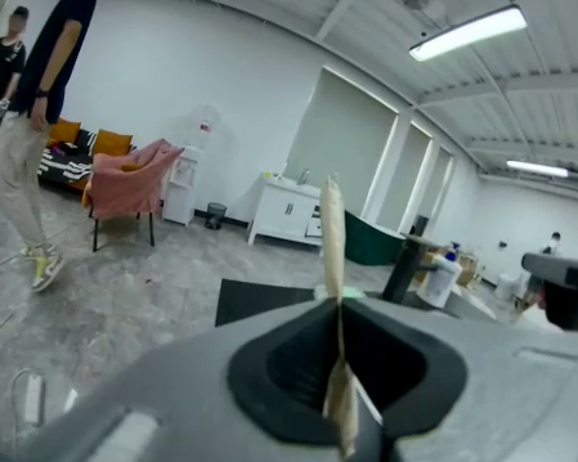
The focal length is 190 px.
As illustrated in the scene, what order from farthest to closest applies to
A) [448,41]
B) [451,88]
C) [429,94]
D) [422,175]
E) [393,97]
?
1. [422,175]
2. [393,97]
3. [429,94]
4. [451,88]
5. [448,41]

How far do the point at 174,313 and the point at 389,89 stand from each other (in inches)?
143.91

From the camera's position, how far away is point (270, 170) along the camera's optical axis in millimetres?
2401

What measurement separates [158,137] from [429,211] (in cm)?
467.4

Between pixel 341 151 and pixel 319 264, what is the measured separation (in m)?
1.631

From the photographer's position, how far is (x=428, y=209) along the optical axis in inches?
129.40

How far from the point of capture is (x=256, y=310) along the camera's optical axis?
0.331 m

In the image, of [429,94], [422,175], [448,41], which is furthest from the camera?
[422,175]

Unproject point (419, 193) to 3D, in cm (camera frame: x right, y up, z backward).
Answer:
(237.7, 65.1, -301.0)

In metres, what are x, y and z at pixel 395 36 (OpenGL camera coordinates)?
(1.055, 2.118, -1.266)

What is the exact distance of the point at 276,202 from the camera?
82.70 inches

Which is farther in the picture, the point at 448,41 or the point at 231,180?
the point at 231,180

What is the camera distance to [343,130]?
2.459m

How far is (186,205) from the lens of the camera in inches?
79.93

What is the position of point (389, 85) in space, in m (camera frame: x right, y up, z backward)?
(1.339, 2.053, -2.019)

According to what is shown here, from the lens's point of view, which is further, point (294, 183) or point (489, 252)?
point (489, 252)

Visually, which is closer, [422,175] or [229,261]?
[229,261]

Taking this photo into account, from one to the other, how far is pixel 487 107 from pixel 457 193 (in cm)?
219.8

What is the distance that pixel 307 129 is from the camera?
2.362m

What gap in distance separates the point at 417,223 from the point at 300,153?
2772 mm

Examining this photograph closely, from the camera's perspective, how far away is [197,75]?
181.3 cm

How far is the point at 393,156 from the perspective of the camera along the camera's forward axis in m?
2.662

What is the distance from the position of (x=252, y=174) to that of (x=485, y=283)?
16.338 feet
